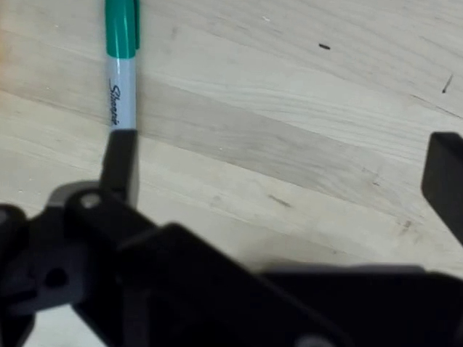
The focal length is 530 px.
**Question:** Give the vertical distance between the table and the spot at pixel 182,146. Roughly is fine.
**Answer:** 0 millimeters

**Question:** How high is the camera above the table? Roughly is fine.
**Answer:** 326 millimeters

